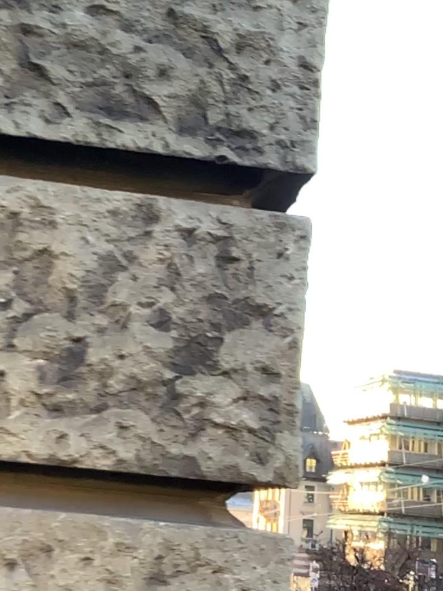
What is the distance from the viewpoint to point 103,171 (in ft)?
5.41

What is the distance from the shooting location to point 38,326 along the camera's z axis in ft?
4.98

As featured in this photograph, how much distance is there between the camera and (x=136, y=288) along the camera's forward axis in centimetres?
156

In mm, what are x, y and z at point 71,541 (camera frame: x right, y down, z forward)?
(-217, 354, 1454)

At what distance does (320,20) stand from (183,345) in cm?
61

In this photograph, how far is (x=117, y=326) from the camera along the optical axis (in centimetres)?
154

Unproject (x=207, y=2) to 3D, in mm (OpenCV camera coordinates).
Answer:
(-24, -493, 1673)

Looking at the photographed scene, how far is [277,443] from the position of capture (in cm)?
156

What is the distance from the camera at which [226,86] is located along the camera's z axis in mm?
1649

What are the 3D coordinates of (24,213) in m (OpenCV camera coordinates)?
(-0.31, -0.13, 1.55)

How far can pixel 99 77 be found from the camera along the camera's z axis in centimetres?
162

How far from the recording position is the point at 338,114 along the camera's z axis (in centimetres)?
172

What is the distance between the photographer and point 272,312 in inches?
63.0
